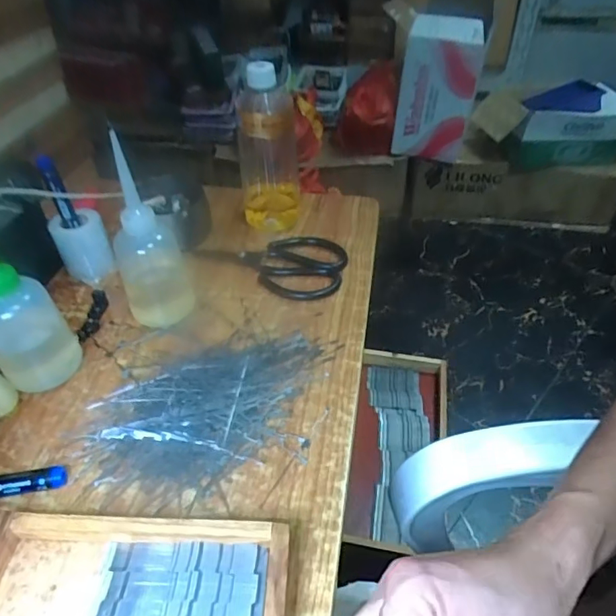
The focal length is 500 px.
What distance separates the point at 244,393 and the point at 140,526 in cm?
13.7

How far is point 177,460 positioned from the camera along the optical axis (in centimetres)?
38.4

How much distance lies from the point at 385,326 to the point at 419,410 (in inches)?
19.59

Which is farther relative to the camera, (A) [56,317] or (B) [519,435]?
(B) [519,435]

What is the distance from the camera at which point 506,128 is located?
5.663ft

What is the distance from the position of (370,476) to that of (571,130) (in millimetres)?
1311

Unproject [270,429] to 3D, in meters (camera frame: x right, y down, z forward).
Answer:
(-0.031, 0.100, 0.408)

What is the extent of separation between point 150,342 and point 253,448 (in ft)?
0.527

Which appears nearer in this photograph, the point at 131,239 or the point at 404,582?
the point at 404,582

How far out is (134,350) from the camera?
47.5cm

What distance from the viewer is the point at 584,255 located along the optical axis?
71.93 inches

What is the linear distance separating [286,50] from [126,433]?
216.1 centimetres

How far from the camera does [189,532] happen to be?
0.328 metres

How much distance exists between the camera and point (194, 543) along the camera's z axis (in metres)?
0.331

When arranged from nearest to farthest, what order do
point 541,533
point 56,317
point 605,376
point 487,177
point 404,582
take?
point 404,582 → point 541,533 → point 56,317 → point 605,376 → point 487,177

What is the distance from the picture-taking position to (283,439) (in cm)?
40.2

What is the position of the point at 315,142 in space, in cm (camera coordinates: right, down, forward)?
(2.9, -61.7, 185.7)

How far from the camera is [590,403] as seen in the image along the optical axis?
1290 millimetres

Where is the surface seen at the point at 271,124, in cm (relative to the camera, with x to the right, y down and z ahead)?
(-3.9, -19.4, 52.6)

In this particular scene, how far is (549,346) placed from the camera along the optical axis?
1.482 m

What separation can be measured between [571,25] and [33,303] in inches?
93.86

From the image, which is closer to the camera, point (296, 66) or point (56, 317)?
point (56, 317)

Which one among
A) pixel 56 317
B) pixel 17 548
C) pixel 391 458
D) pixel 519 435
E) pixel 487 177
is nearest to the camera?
pixel 17 548
